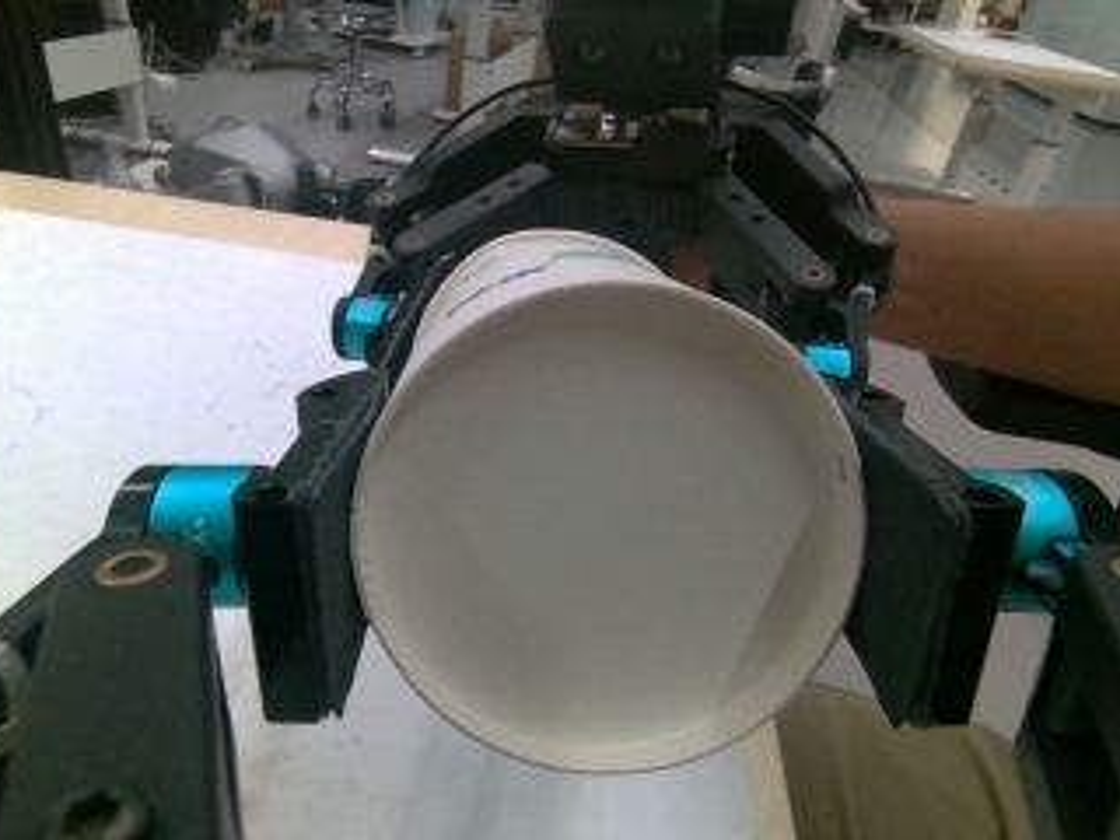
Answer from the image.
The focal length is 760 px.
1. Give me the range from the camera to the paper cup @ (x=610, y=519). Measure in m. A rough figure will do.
around 0.08 m
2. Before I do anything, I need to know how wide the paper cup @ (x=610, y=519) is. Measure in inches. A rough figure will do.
around 2 in
